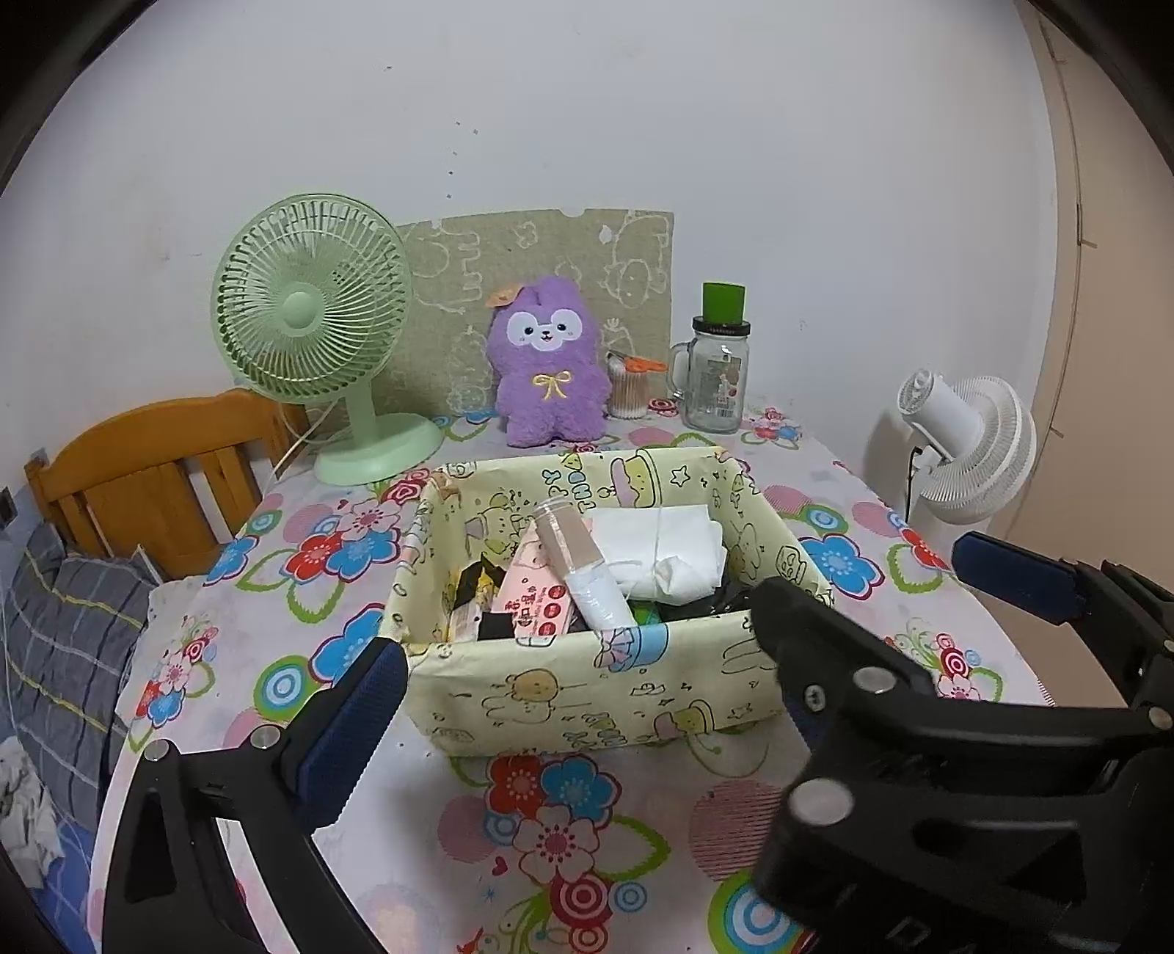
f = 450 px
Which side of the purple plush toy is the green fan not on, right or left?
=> right
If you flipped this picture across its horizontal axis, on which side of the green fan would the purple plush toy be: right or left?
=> right
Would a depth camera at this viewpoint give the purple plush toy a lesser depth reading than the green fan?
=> no
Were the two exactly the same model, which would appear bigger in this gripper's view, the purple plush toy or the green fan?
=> the green fan
